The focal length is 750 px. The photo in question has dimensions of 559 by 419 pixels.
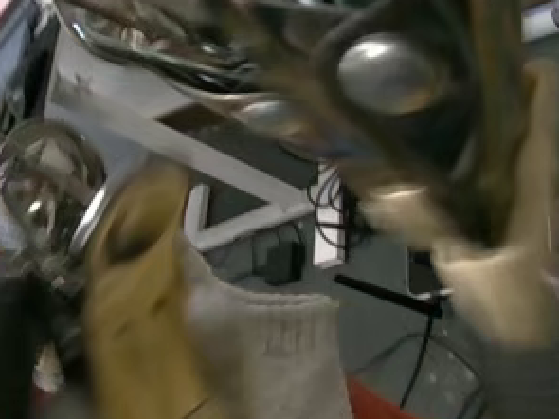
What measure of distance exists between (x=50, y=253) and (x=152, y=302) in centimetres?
1.6

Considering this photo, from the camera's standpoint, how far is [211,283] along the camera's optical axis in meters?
0.12

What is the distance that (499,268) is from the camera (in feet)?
0.28

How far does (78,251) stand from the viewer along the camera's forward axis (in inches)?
3.92

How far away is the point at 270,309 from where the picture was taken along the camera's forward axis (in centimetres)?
12.0

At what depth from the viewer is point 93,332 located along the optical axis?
97 millimetres

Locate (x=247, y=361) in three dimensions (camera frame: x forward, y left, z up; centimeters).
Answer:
(11.7, 0.5, -2.4)

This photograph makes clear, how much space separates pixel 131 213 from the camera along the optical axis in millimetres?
101

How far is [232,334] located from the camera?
0.382 ft

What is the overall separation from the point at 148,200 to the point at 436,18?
0.143 ft

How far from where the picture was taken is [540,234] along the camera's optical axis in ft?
0.29

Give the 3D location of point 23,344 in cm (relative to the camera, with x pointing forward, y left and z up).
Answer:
(8.5, 3.0, -1.6)
